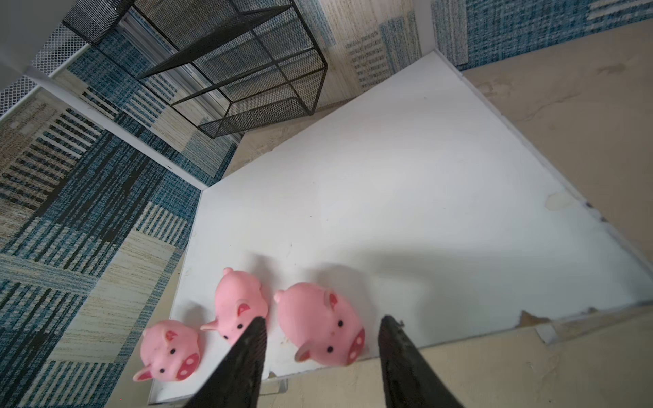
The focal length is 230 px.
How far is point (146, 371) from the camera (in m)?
0.149
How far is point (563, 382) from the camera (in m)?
0.183
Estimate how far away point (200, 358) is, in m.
0.166
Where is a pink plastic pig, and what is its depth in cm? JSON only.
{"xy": [320, 325], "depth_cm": 11.2}
